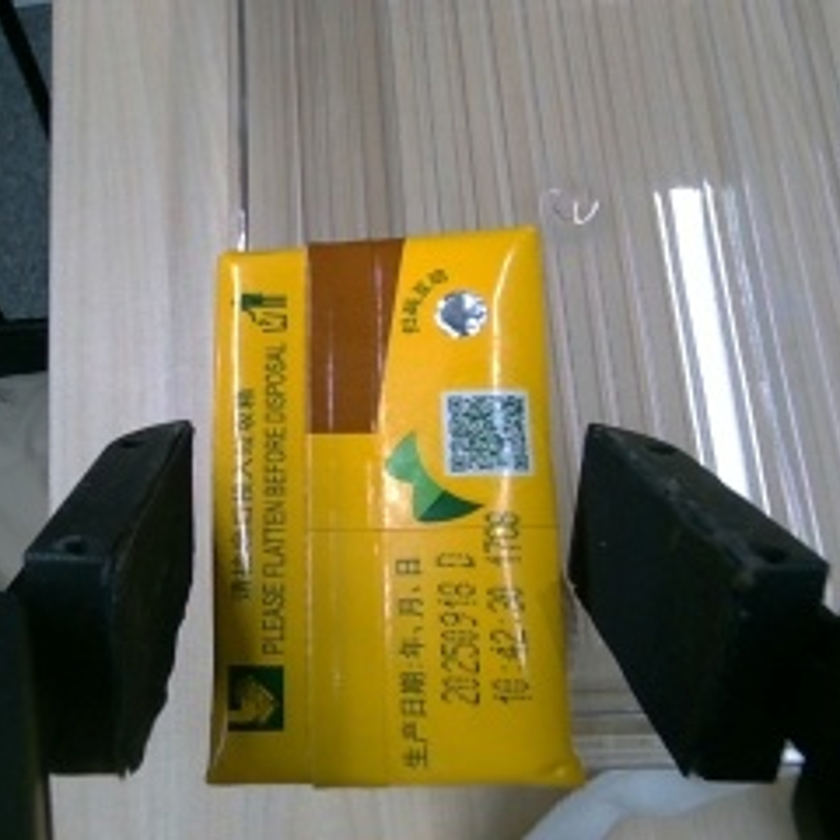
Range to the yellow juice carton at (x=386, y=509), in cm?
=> 8.4 cm
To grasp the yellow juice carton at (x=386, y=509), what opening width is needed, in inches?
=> 1.5 in
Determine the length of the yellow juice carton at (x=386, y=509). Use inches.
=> 2.4 in
